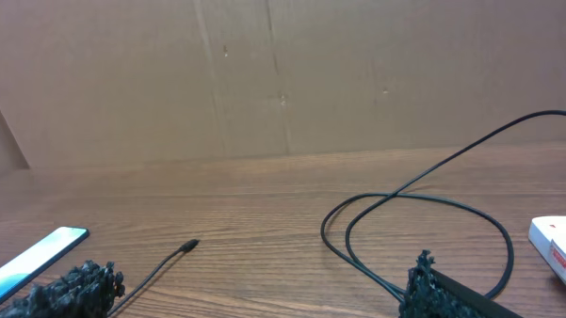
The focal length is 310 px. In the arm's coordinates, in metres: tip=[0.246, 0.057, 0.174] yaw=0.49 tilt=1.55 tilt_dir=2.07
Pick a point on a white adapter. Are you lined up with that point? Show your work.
White adapter: pixel (548, 226)
Where the gripper would land if lowered vertically: below the image
Error right in the image ≈ 0.265 m
Error up in the image ≈ 0.185 m
Image right, in the arm's axes = (cos(yaw), sin(yaw)) = (cos(0.49), sin(0.49)) = (0.882, 0.471)
Image up, in the arm's axes = (-sin(yaw), cos(yaw)) = (-0.471, 0.882)
Move = error right · image right + error up · image up = 0.265 · (0.882, 0.471) + 0.185 · (-0.471, 0.882) = (0.147, 0.288) m
New position = tip + move = (0.246, 0.057) + (0.147, 0.288) = (0.393, 0.345) m
Length of the move = √(0.147² + 0.288²) = 0.323 m
Lined up (within 0.02 m)? 0.323 ≥ 0.02, so no
